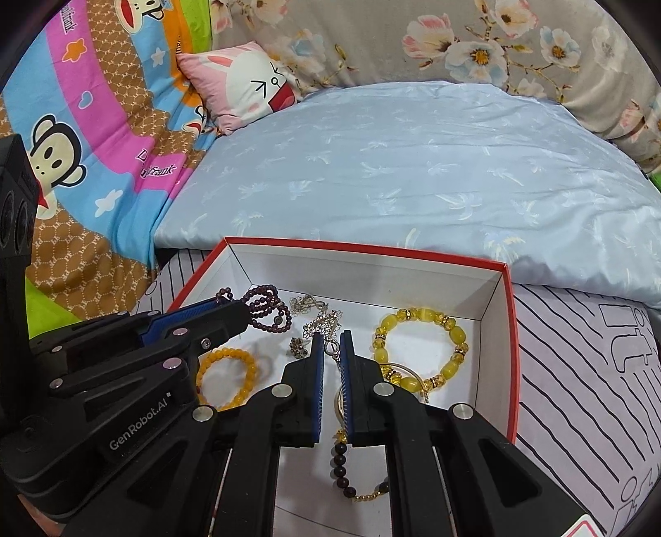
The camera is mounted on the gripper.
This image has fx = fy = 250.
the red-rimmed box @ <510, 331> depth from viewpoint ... 113 millimeters
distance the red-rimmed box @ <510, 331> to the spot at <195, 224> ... 351 millimeters
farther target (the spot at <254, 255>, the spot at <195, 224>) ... The spot at <195, 224>
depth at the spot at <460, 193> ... 243 millimeters
